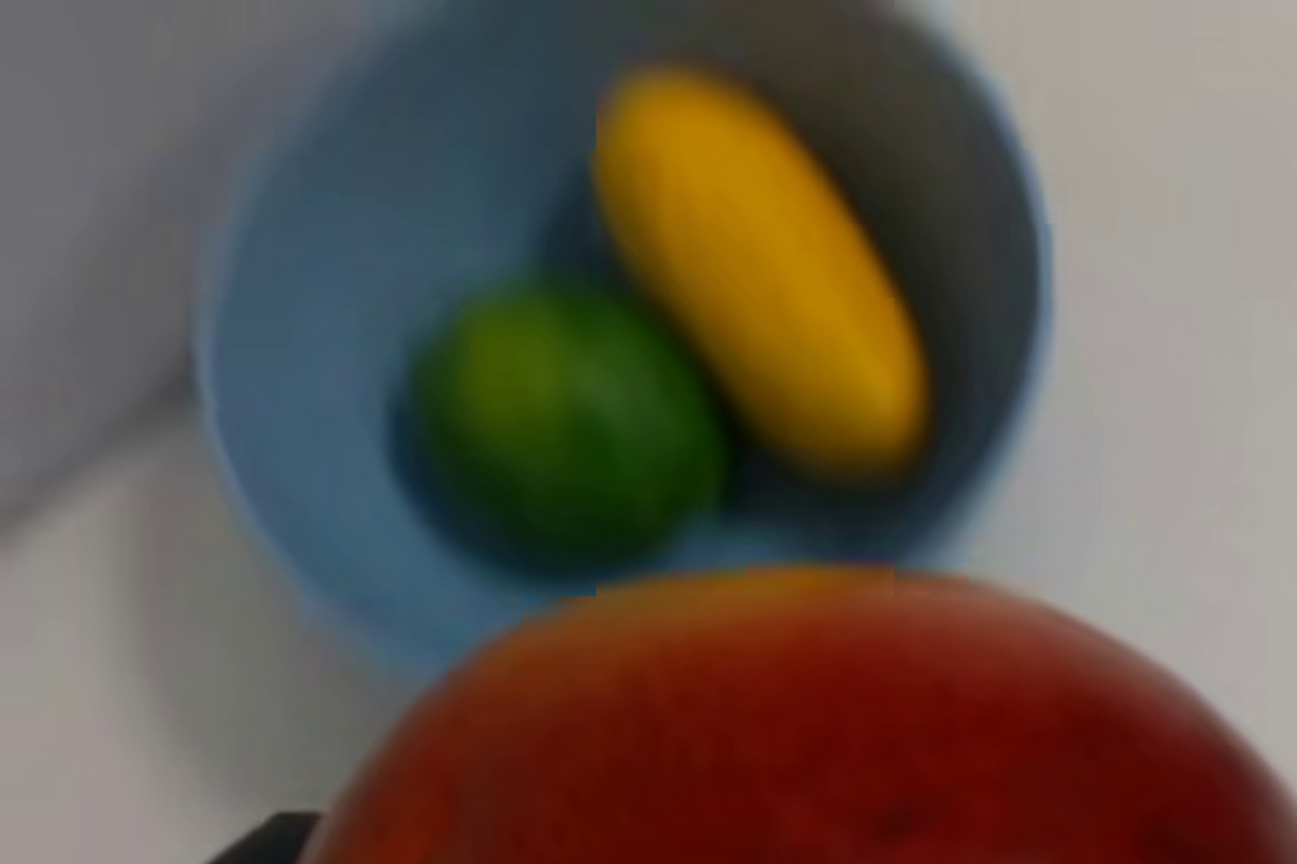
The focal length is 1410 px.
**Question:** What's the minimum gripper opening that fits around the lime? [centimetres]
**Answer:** The span of the lime from edge to edge is 6.7 centimetres.

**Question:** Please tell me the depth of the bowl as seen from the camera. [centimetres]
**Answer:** From the viewpoint of this photo, the bowl is 35.2 centimetres away.

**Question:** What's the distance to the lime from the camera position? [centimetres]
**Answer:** From the lens, the lime is about 34.5 centimetres away.

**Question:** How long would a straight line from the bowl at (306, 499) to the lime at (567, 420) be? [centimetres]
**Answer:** The distance of the bowl from the lime is about 6.8 centimetres.

